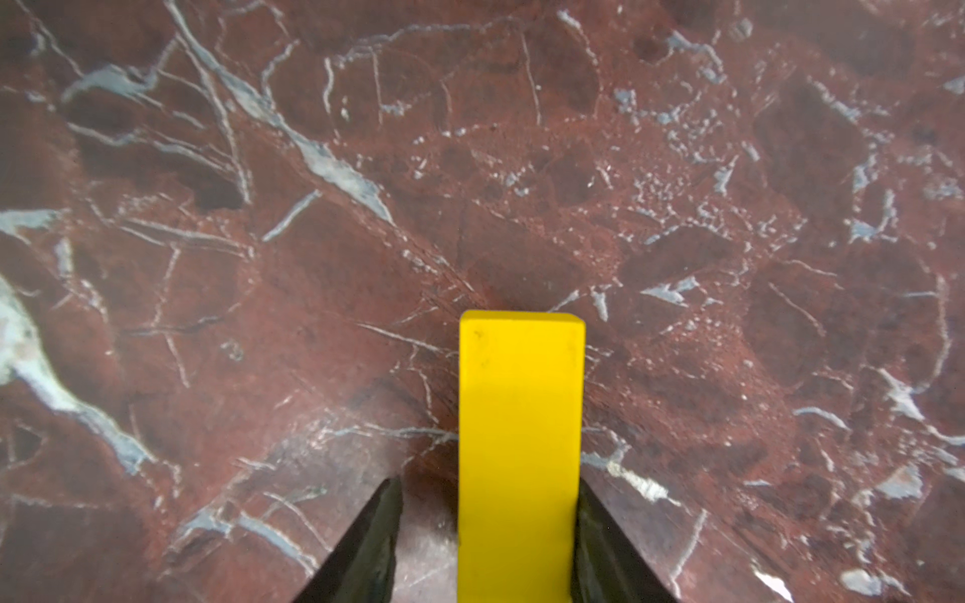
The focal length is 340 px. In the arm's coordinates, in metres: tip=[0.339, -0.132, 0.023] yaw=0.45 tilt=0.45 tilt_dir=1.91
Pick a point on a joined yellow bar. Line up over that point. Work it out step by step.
Joined yellow bar: at (520, 350)
Going straight down, the gripper lands at: (482, 492)
Gap right in the image: about 0.008 m
Gap up in the image: about 0.040 m
Image right, in the arm's axes = (cos(yaw), sin(yaw)) = (cos(0.45), sin(0.45)) = (0.900, 0.435)
Image up, in the arm's axes = (-sin(yaw), cos(yaw)) = (-0.435, 0.900)
Move = gap right * image right + gap up * image up = 0.008 * (0.900, 0.435) + 0.040 * (-0.435, 0.900) = (-0.010, 0.039) m
Goal = tip + move = (0.339, -0.132) + (-0.010, 0.039) = (0.329, -0.093) m
Distance to move = sqrt((-0.010)^2 + 0.039^2) = 0.040 m
Lined up before the move (within 0.02 m)? 0.040 >= 0.02, so no
